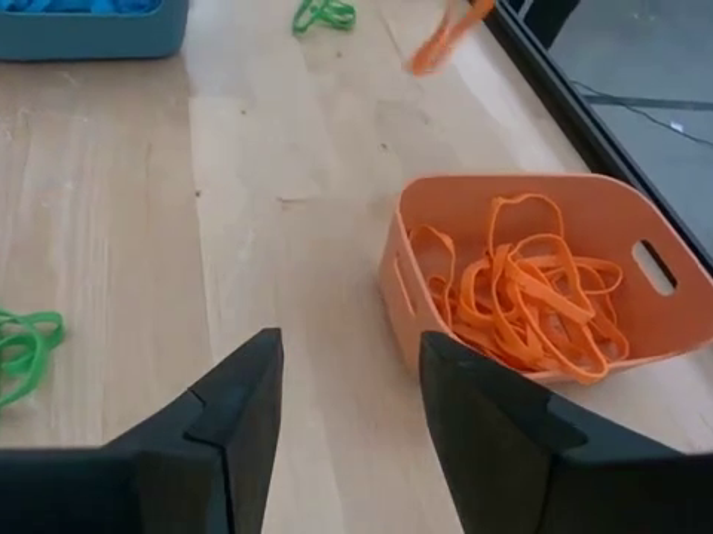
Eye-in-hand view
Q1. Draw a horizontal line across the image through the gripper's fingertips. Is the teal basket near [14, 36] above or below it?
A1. Above.

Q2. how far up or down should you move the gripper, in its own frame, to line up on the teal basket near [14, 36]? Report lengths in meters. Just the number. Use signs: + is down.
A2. -0.086

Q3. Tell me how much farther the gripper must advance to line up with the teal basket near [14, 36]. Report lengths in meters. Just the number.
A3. 0.234

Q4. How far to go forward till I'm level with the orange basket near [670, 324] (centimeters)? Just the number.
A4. 12.2

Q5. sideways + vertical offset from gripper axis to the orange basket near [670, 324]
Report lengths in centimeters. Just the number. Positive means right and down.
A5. 17.4, 5.7

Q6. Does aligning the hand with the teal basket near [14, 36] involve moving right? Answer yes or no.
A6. No.

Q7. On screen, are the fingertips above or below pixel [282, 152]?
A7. Below.

